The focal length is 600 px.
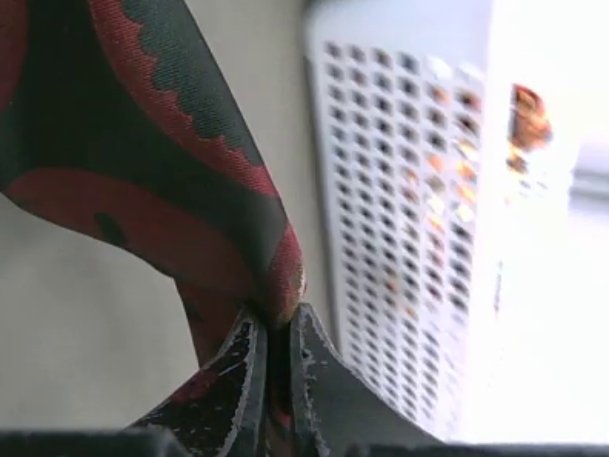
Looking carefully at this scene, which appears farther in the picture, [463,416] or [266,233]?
[463,416]

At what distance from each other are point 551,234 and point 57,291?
1.466 ft

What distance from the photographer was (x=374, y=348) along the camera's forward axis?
1.211 feet

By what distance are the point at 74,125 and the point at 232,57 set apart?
136 millimetres

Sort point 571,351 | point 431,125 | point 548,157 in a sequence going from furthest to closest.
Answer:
point 571,351 > point 548,157 > point 431,125

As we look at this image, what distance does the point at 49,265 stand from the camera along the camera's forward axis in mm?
189

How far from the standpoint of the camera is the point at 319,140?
12.56 inches

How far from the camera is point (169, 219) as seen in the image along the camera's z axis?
13.5 cm

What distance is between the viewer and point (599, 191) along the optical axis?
2.101 ft

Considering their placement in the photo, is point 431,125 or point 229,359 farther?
point 431,125

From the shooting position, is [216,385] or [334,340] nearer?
[216,385]

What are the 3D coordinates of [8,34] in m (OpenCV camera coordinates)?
(-0.058, -0.038, 0.118)

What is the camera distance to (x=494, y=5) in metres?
0.215

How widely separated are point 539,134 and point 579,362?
0.780 feet

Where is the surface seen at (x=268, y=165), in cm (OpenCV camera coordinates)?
(-1.8, -3.0, 29.2)

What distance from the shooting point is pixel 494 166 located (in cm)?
24.2

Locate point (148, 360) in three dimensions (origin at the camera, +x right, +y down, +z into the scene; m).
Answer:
(-0.063, 0.053, 0.240)

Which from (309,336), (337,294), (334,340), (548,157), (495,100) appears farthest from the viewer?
(548,157)

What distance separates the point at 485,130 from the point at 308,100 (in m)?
0.109

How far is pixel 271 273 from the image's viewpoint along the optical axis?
13.2 cm

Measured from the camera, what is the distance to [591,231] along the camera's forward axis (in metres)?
0.609

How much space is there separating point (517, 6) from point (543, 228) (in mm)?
349

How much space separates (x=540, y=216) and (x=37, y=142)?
0.466 metres
